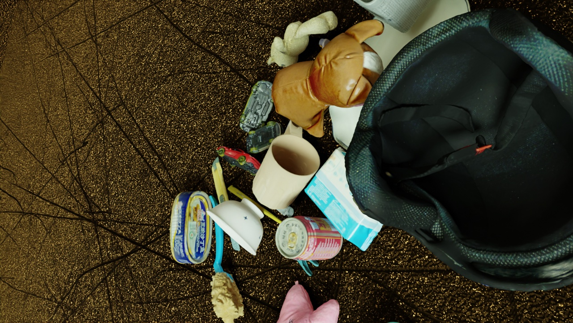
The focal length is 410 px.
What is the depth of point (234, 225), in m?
0.712
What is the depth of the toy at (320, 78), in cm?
59.5
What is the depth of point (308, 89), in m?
0.725
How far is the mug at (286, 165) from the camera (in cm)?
69.0
